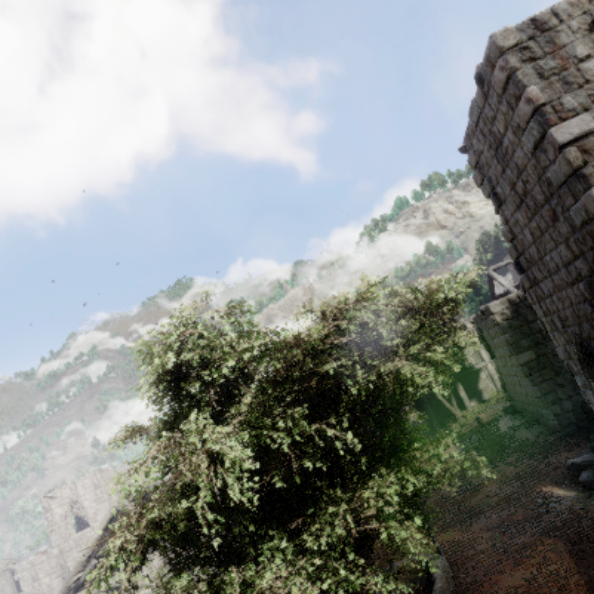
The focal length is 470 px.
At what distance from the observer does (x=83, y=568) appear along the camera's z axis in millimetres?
22044

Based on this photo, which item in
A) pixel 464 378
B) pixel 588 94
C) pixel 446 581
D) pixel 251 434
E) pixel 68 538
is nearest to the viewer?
pixel 251 434

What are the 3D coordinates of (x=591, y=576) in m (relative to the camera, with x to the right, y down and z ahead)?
(5.62, 5.31, 9.00)

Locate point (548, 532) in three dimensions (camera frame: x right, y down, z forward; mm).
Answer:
(5703, 5295, 10674)

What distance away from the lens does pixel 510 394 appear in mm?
21522

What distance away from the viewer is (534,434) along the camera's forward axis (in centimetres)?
1775

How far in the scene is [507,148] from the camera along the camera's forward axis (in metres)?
9.87

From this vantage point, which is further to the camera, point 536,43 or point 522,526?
point 522,526

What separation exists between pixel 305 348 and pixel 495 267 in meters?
36.6

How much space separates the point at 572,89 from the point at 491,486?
1206cm

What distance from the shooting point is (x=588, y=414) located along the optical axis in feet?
53.3

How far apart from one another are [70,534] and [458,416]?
35718 millimetres

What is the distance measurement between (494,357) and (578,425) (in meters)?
4.93

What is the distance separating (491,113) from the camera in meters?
9.81

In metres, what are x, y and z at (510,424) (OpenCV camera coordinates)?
(9.17, 5.42, 20.18)

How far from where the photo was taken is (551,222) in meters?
9.53

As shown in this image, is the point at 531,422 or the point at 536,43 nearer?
the point at 536,43

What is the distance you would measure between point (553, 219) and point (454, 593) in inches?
333

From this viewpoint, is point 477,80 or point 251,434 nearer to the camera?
point 251,434

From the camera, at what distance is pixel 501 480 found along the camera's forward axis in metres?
15.2

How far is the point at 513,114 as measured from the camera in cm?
892

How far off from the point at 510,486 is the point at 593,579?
5.64 metres

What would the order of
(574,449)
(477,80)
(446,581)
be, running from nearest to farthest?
(477,80) < (446,581) < (574,449)
